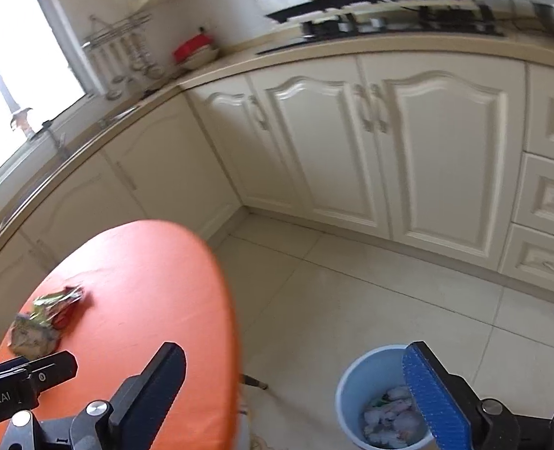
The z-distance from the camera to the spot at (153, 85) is 1.421m.
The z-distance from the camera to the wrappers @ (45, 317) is 0.286m.
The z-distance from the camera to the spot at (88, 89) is 1.262m.
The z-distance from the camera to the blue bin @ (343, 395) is 0.519m.
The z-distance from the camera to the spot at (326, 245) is 1.145m.
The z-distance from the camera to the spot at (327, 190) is 0.996m.
